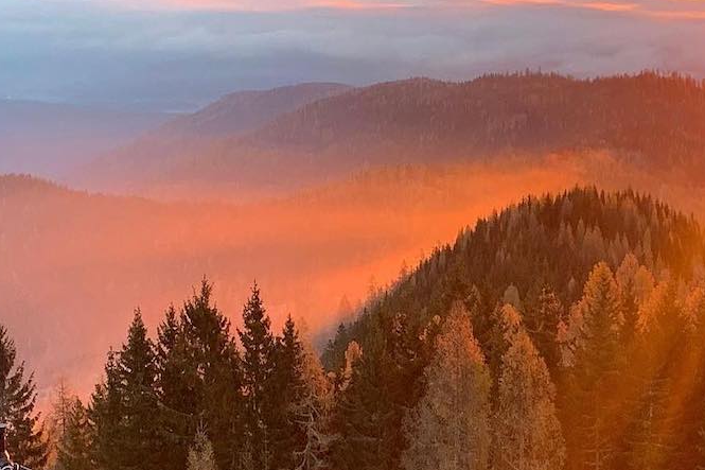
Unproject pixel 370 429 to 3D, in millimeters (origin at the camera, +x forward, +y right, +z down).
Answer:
(48039, 865, 9186)

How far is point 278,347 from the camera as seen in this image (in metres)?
50.7

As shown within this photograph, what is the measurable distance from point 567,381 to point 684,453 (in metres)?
6.58

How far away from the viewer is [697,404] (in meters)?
48.0

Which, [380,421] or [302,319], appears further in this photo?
[302,319]

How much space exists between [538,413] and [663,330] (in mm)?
9685

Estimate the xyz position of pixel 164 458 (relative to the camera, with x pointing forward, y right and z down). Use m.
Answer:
(49.71, -9.03, 10.82)

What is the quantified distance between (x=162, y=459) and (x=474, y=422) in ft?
52.9

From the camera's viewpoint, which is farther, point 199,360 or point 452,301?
point 452,301

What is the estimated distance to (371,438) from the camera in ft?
157

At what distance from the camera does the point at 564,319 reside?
7733 cm

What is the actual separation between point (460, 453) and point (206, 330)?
1552cm

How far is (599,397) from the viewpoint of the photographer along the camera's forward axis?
48.9 meters

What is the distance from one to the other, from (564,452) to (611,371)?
17.7 ft

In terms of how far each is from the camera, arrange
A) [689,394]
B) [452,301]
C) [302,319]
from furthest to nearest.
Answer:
1. [302,319]
2. [452,301]
3. [689,394]

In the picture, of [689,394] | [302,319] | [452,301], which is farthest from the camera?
[302,319]

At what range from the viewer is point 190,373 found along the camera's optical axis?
50.5 meters

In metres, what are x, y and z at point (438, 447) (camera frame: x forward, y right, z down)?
(43.03, 3.66, 9.03)

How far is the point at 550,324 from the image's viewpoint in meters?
60.4

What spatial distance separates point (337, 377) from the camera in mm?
58061

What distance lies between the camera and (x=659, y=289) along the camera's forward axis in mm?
67972

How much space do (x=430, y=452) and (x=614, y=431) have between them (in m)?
10.4

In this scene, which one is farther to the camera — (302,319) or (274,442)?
(302,319)
